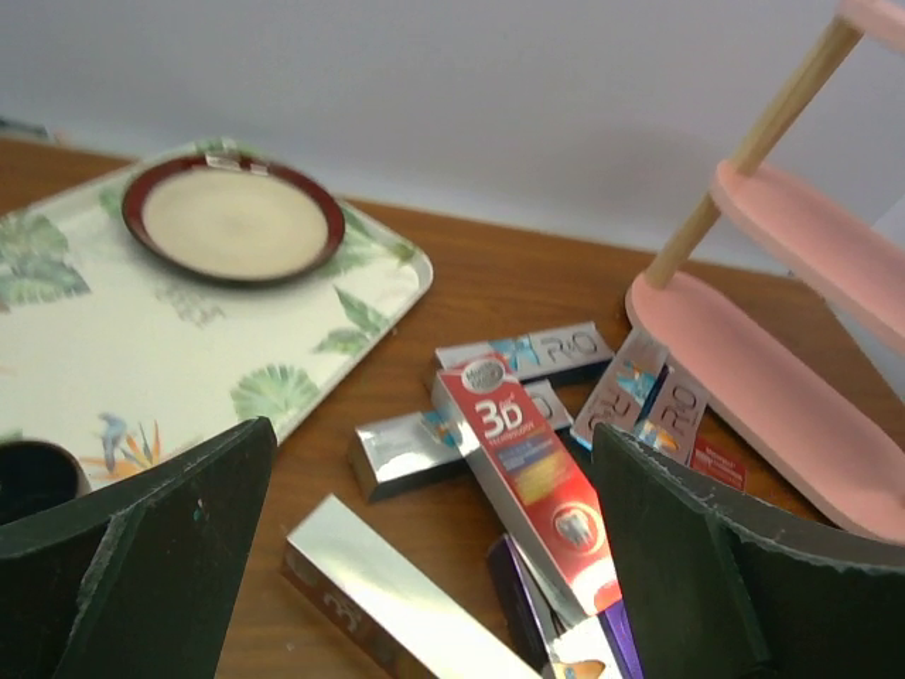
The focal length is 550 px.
### Left/right offset of the tray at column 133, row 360 with respect to the end effector? (in meters) Answer in a sentence.
The side offset from the fingertips to the tray works out to 0.244 m left.

### Is the red box at column 542, row 495 inside 0.5 m of the manipulator's finger tips? (Y/N)
Y

### Given the gripper's current pointing direction, how far ahead of the fingertips is the tray? (in meters) Answer in a sentence.
Projected onto the approach axis, the distance from the fingertips to the tray comes to 0.194 m.

